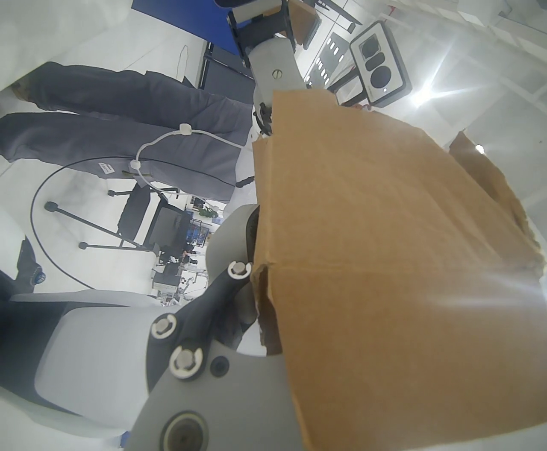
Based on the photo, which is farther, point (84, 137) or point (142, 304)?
point (84, 137)

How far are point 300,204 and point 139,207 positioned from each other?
68.14 inches

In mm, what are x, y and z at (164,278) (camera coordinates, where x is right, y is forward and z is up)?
(-2376, 4757, -1256)

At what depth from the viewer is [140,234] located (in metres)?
1.784

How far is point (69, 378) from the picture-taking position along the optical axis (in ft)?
0.892

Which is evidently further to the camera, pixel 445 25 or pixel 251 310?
pixel 445 25

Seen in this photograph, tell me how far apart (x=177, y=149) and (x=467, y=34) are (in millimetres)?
6512

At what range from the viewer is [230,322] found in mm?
77

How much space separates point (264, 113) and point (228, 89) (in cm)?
467.9

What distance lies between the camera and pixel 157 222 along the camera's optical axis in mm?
1810

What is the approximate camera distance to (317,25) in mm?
541

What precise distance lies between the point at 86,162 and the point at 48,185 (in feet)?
2.619

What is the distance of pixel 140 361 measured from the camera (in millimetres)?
305

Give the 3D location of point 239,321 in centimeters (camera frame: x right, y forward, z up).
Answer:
(-1.0, 8.3, -3.9)

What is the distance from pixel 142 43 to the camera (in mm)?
1623

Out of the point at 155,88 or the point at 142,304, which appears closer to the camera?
the point at 142,304

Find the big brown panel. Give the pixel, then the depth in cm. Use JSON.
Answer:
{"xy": [385, 257], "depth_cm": 6.5}

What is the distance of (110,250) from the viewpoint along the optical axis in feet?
6.931
